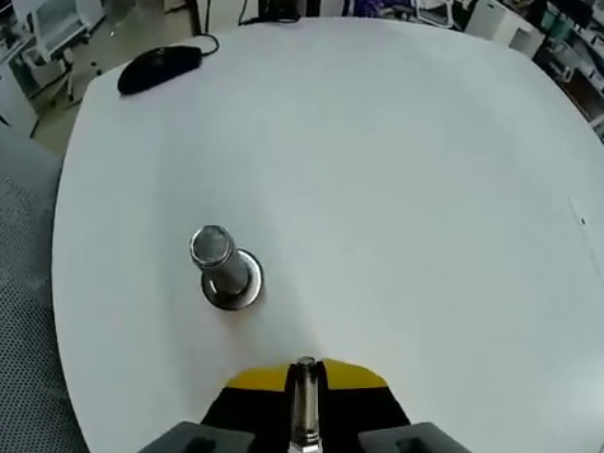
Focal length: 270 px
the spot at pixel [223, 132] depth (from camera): 22.0 centimetres
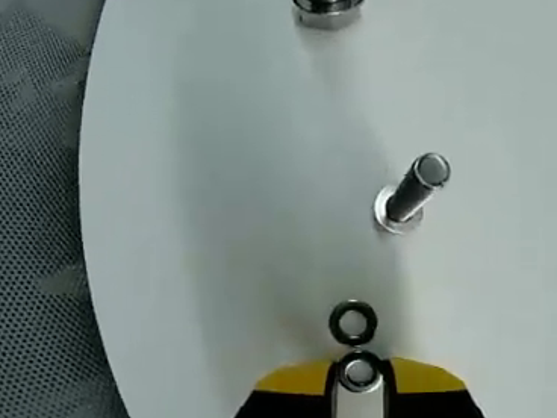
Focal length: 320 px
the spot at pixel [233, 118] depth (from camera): 14.8 centimetres
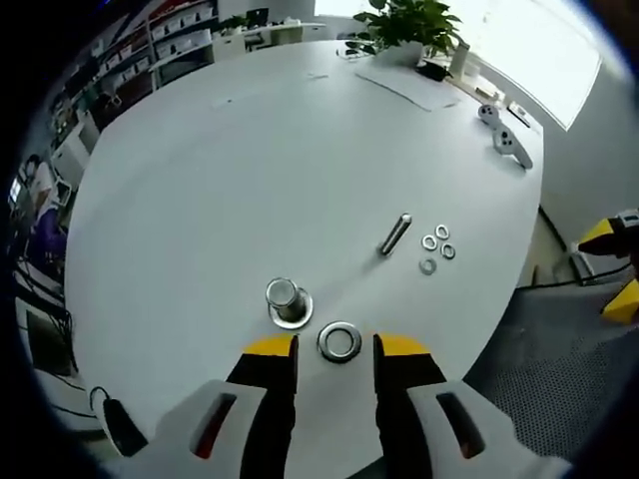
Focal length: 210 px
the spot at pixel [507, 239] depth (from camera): 22.8 centimetres
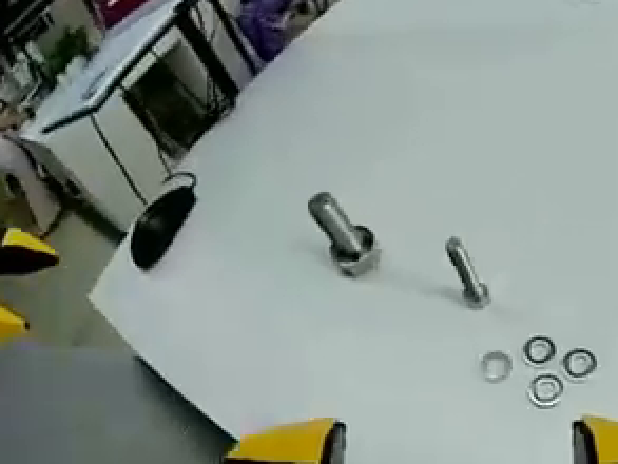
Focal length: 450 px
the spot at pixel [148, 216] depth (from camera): 52.1 centimetres
